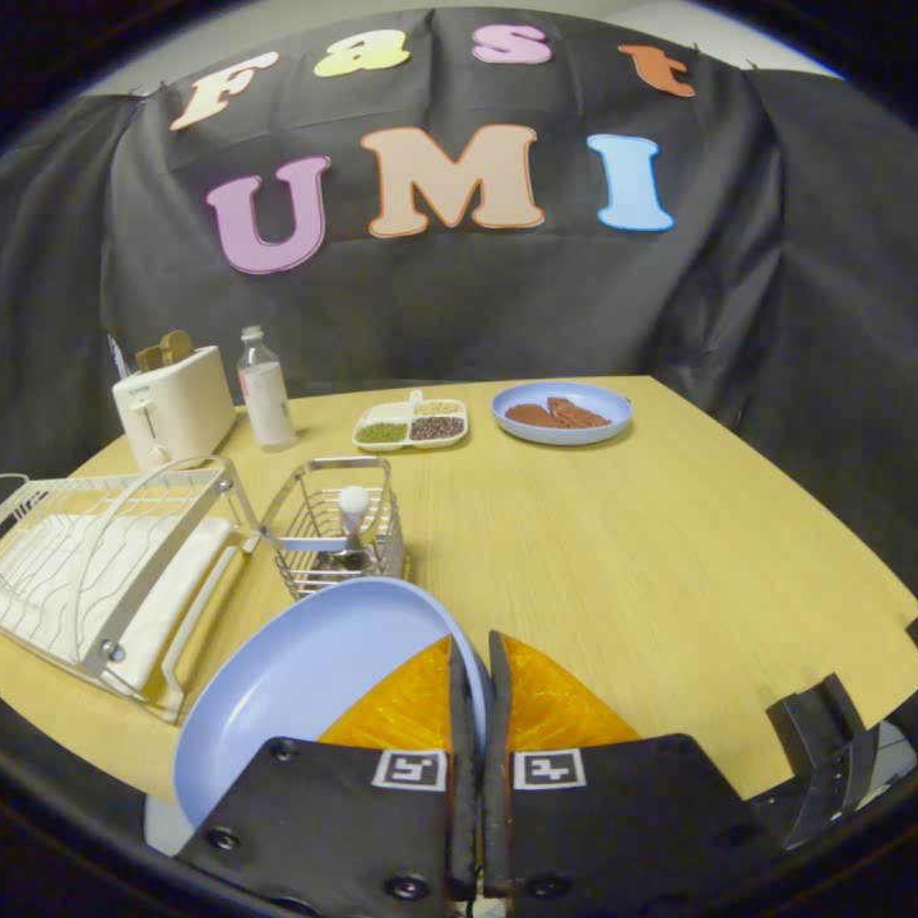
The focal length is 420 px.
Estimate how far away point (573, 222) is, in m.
0.677
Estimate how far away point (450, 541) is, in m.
0.378
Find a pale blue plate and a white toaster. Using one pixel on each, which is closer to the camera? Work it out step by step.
Pale blue plate: at (528, 393), depth ≈ 66.0 cm
White toaster: at (176, 409), depth ≈ 47.0 cm
Depths: 47.0 < 66.0
Closer: white toaster
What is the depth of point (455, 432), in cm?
56.1
